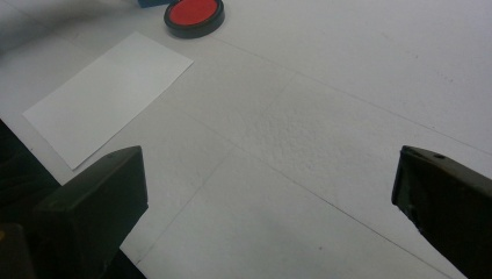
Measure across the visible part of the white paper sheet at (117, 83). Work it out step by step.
Physical size ≈ 14.3 cm
Edges: (48, 141), (161, 47)
Size in pixels = √((161 − 48)² + (141 − 47)²) = 147 px
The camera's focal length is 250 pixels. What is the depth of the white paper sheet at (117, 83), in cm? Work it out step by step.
Depth = focal length × physical size / size in pixels = 250 × 14.3 / 147 = 24.3 cm
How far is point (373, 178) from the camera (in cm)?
17.4
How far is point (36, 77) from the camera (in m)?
0.28
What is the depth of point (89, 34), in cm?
30.5
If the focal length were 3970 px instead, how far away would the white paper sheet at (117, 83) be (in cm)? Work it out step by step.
Depth = focal length × physical size / size in pixels = 3970 × 14.3 / 147 = 386.2 cm
